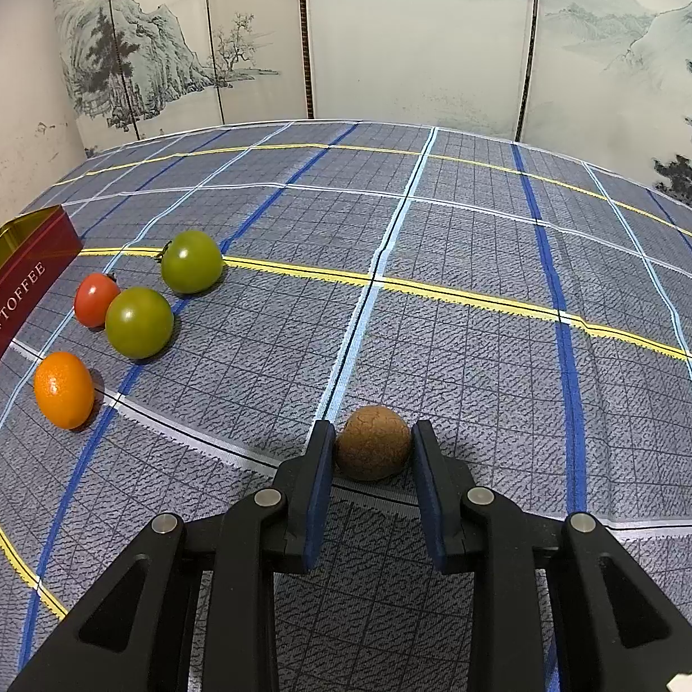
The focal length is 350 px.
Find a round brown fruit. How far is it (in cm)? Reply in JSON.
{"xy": [371, 449], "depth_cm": 10.5}
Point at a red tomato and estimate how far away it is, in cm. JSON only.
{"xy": [94, 299], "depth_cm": 15.3}
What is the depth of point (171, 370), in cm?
14.9
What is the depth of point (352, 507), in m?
0.112
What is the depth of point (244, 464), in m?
0.121
